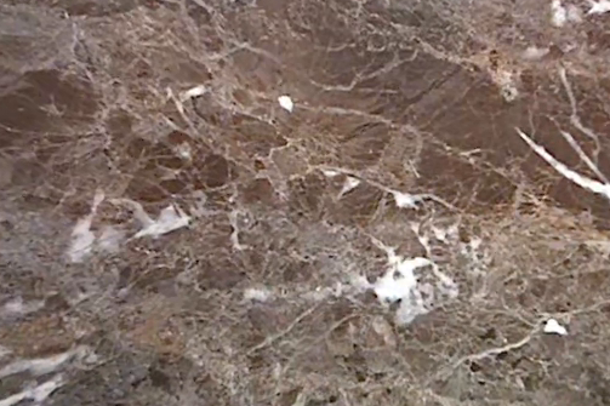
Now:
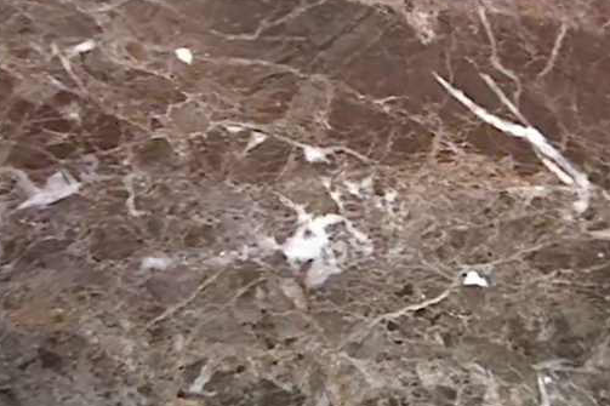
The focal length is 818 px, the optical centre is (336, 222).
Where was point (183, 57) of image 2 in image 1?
[285, 104]
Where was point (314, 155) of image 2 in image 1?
[404, 201]
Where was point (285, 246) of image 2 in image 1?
[376, 285]
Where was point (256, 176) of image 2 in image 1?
[350, 218]
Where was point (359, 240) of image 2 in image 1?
[445, 283]
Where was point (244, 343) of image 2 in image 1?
[336, 375]
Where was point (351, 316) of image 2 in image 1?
[436, 355]
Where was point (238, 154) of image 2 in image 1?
[333, 197]
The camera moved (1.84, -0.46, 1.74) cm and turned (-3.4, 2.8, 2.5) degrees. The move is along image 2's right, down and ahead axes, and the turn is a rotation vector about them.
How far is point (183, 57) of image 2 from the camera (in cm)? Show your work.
Match in image 1: (285, 104)
Lens distortion: small, but non-square pixels can throw off triangulation
Depth by eye: about 31.2 cm
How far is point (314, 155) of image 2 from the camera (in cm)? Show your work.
Match in image 1: (404, 201)
Lens distortion: small
With the camera's turn undone = (404, 201) rotated by (3.4, -2.8, -2.5) degrees = (362, 150)
Shift in x = 362 - 314 = 48 px
Pixels from centre = 362 - 336 = 26 px
Depth = (focal length * move right - pixels from centre * move ahead) / shift = (818 * 1.84 - 26 * 1.74) / 48 = (1505.12 - 45.24) / 48 = 1459.88 / 48 = 30.4 cm
